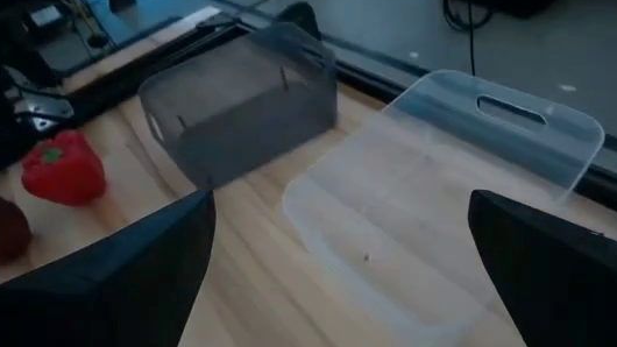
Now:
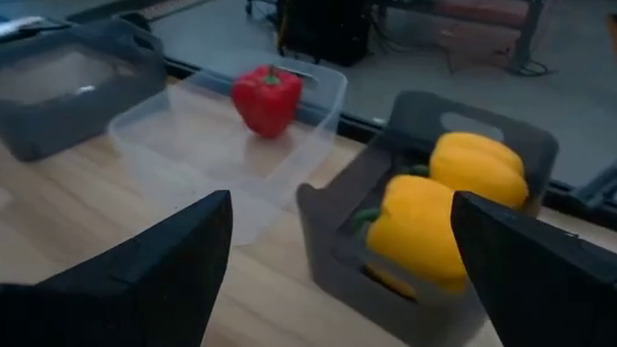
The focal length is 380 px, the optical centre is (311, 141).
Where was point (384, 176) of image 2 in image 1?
out of view
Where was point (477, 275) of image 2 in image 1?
on the gripper
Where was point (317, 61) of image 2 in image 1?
[489, 14]
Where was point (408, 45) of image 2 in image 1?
out of view
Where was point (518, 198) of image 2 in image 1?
out of view
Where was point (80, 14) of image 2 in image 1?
out of view
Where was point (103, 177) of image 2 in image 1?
[274, 222]
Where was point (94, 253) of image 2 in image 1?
[268, 331]
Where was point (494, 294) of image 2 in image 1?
on the gripper
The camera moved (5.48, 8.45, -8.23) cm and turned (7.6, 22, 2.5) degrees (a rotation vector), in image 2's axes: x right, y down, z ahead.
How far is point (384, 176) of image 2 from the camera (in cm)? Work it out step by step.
In image 1: out of view, so can't triangulate
Depth by eye ≈ 37.9 cm
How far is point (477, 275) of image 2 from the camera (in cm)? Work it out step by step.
In image 1: it moves with the camera, so can't triangulate
Depth by eye ≈ 9.3 cm
